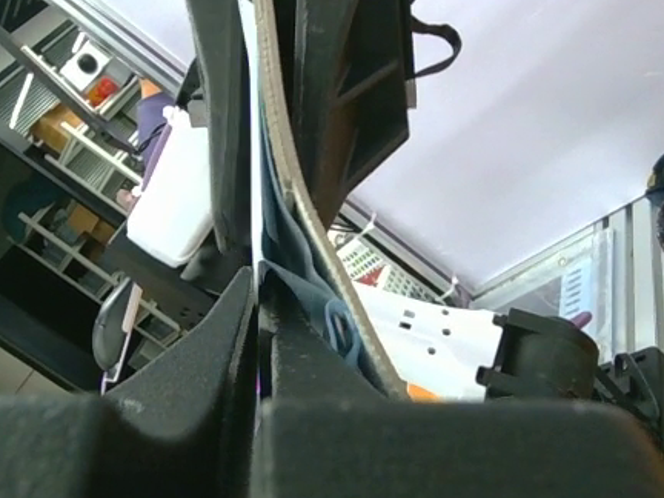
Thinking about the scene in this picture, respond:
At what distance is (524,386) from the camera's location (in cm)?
45.7

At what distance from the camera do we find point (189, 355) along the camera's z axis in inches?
3.69

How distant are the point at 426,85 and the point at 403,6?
52.3 centimetres

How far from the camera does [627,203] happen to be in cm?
73.6

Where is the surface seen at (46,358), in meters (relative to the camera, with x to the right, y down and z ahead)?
(-1.759, 0.676, 4.033)

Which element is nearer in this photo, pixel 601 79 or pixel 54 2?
pixel 601 79

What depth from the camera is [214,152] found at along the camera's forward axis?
0.160 m

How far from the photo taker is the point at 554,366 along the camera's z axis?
46.4cm

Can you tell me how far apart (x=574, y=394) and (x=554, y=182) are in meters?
0.348

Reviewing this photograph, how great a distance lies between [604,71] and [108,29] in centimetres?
54.9

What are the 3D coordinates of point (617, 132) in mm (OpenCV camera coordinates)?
(289, -119, 680)

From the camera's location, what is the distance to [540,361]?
0.466 m

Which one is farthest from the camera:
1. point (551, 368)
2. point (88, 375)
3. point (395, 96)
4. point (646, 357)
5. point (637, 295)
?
point (88, 375)

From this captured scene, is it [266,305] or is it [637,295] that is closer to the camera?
[266,305]

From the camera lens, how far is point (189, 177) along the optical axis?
0.415 meters

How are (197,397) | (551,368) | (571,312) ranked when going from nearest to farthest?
1. (197,397)
2. (551,368)
3. (571,312)

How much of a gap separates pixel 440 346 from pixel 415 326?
0.075 ft

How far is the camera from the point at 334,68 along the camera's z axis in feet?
0.543

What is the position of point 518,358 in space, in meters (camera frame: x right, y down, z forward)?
(0.128, 0.075, 0.470)

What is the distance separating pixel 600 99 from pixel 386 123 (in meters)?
0.526

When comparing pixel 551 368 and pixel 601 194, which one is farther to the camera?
pixel 601 194

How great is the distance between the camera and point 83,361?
4146 millimetres

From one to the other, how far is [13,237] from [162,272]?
14.312ft
